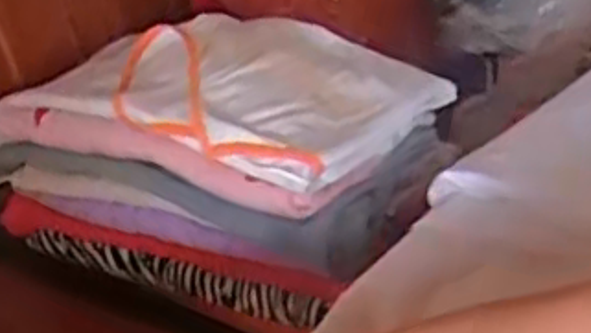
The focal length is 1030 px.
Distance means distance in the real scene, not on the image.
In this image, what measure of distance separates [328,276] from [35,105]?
24.1 centimetres

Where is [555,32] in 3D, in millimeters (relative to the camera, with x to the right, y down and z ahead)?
(257, -133, 1014)

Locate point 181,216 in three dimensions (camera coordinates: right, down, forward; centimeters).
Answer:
(-7.1, 3.1, 64.7)

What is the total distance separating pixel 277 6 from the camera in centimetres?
92.1

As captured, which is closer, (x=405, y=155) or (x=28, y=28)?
(x=405, y=155)

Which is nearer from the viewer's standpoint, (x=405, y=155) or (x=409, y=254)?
(x=409, y=254)

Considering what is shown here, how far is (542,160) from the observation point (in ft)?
1.811

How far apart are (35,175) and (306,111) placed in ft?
0.686

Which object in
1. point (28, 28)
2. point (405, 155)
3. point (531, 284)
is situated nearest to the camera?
point (531, 284)

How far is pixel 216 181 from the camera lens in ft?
2.024

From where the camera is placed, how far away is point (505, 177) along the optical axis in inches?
20.86

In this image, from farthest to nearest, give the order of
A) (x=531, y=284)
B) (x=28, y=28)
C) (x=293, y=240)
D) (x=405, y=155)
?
1. (x=28, y=28)
2. (x=405, y=155)
3. (x=293, y=240)
4. (x=531, y=284)

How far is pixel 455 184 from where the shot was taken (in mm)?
538

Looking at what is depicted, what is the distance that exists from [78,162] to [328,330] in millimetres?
249

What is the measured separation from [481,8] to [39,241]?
0.525 metres

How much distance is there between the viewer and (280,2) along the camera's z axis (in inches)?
36.34

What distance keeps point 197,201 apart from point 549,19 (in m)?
0.511

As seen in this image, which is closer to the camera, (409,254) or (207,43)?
(409,254)

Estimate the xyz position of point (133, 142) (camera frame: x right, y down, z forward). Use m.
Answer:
(-0.101, -0.015, 0.646)

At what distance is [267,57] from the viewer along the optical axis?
2.188 feet

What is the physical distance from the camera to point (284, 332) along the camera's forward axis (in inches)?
26.51

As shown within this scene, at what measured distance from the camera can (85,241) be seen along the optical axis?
715 millimetres

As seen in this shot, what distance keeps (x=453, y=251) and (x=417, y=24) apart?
611 mm
